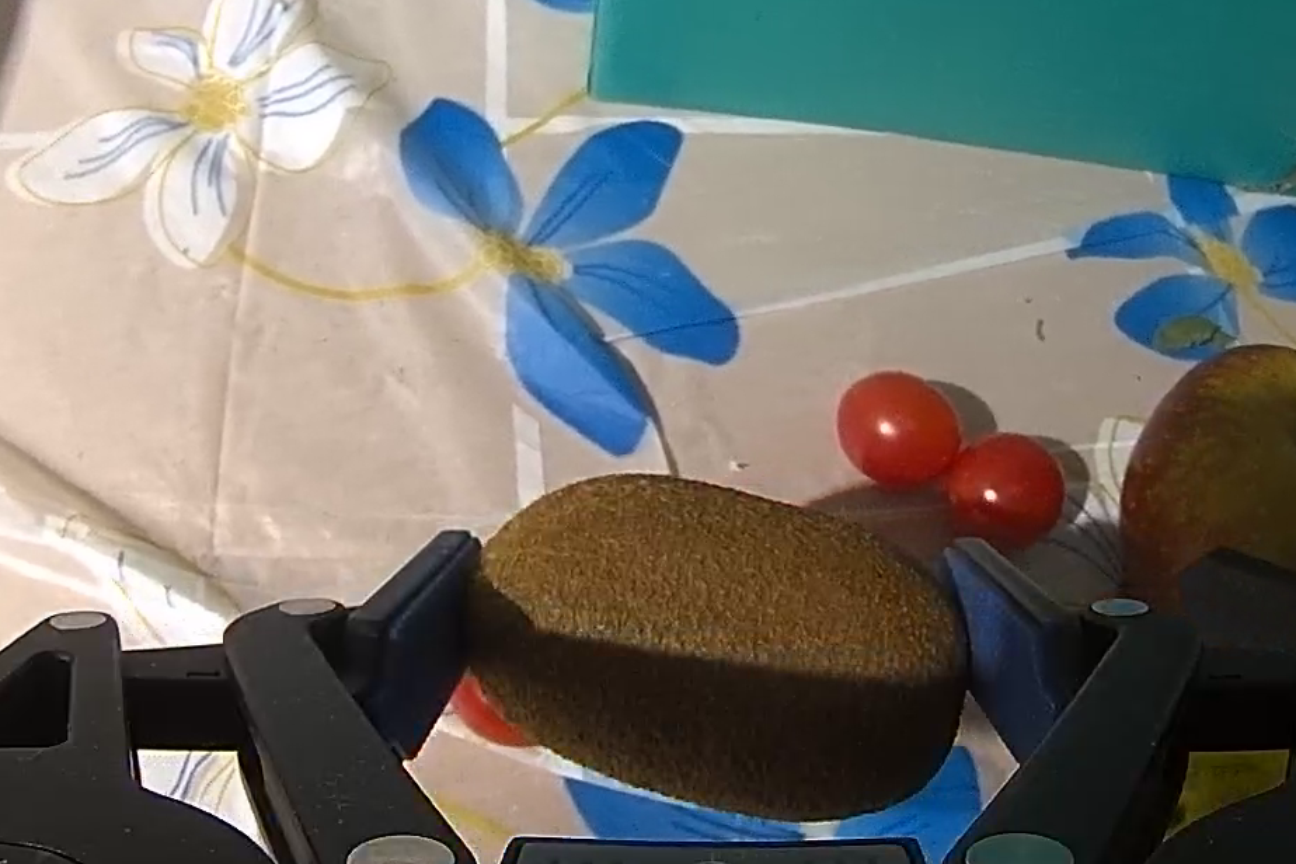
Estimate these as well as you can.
Q1. Is the cherry tomato at 896,425 too wide to fit between gripper fingers that open to 0.7 inches? Yes or no?
A1. Yes.

Q2. If the cherry tomato at 896,425 were picked up and set down at the apple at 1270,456, which way would it have moved across the image: left or right?
A2. Right.

